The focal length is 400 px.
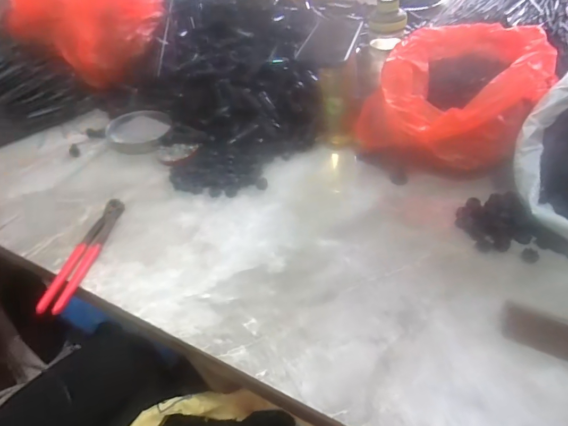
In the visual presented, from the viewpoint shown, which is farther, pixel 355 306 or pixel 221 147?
pixel 221 147

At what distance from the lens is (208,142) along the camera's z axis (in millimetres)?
771

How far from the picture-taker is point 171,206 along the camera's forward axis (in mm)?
669

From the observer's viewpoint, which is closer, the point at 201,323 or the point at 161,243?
the point at 201,323

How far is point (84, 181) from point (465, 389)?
0.705 metres

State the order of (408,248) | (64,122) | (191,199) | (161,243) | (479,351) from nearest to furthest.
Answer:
(479,351), (408,248), (161,243), (191,199), (64,122)

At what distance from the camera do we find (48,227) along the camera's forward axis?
0.680 meters

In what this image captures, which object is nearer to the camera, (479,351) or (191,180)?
(479,351)

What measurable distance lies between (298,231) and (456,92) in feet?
1.483

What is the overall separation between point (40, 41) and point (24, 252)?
2.261 feet

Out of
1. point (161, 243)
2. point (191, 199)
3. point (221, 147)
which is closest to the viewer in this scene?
point (161, 243)

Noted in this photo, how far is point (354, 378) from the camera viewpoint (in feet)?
1.381

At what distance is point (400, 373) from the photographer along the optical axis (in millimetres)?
418

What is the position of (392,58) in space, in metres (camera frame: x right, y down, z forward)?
(0.179, -0.254, 0.643)

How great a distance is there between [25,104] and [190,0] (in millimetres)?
460

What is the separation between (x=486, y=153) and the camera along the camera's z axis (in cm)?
56.8

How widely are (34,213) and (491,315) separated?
727 mm

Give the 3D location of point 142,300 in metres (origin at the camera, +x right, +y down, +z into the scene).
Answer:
(-0.187, 0.116, 0.544)

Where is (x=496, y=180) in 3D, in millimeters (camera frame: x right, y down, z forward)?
(313, -48, 566)

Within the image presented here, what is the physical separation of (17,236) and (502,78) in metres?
0.776

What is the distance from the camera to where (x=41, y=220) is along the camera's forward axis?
0.695 meters

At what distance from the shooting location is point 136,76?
0.956 meters

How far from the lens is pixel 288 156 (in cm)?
72.5
